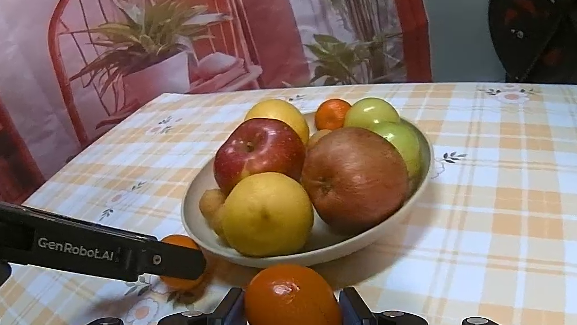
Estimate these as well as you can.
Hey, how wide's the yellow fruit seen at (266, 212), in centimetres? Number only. 5.4
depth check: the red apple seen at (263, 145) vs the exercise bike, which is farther exercise bike
